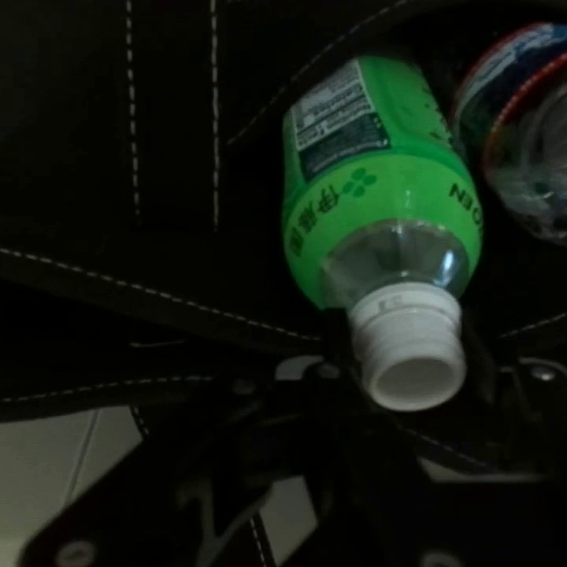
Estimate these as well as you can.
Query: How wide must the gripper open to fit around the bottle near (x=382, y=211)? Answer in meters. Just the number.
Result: 0.062
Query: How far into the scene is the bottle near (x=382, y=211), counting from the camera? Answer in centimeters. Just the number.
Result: 16.9
